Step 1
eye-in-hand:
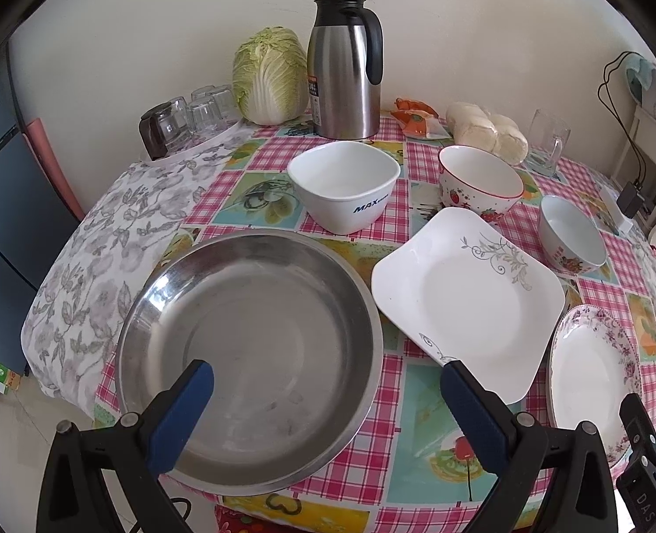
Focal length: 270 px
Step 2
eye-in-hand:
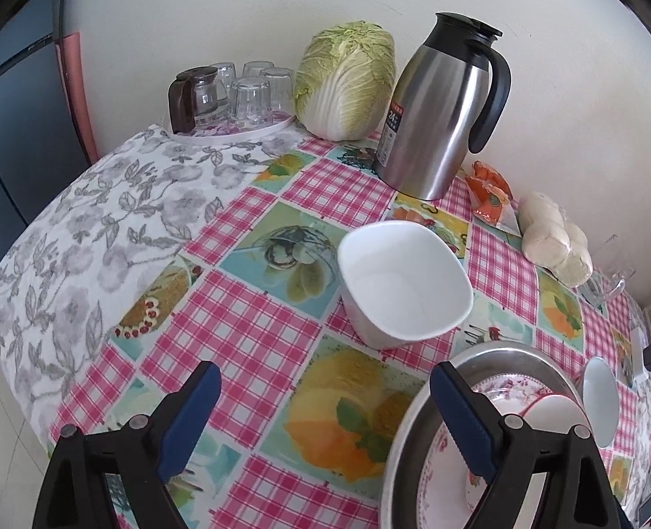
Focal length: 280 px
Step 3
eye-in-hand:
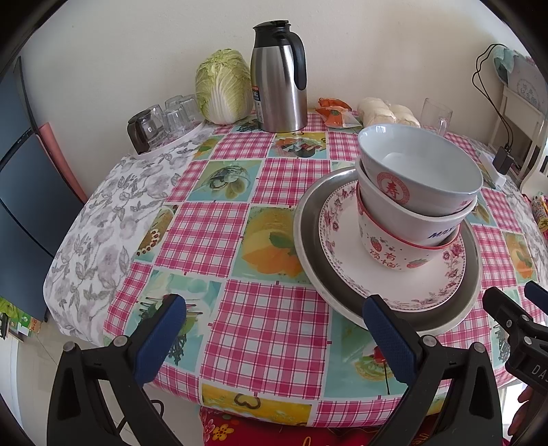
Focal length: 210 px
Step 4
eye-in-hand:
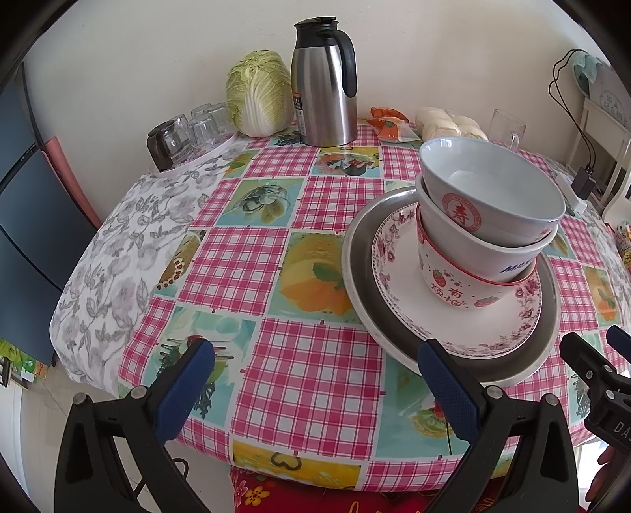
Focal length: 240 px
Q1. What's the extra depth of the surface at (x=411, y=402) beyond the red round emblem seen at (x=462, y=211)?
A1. Around 6.4 cm

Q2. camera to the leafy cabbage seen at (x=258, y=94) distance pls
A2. Around 38.8 cm

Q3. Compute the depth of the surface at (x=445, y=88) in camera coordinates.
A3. Around 42.4 cm

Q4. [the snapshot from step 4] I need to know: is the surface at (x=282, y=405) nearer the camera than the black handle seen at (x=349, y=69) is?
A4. Yes

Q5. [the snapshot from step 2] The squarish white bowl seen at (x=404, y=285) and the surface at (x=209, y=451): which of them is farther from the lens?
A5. The squarish white bowl seen at (x=404, y=285)

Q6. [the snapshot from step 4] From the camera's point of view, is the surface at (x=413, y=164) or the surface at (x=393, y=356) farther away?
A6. The surface at (x=413, y=164)

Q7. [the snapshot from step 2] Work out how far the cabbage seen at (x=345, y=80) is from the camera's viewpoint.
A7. Around 32.5 cm

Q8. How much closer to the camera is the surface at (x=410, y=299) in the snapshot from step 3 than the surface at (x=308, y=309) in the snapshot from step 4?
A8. 7.9 cm

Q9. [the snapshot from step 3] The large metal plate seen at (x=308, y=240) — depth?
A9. Around 20.1 cm

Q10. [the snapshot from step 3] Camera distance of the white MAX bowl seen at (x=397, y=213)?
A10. Around 12.7 cm

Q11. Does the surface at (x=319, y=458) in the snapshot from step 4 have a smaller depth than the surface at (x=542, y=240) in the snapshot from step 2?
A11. Yes

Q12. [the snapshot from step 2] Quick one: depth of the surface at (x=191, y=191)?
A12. Around 32.6 cm

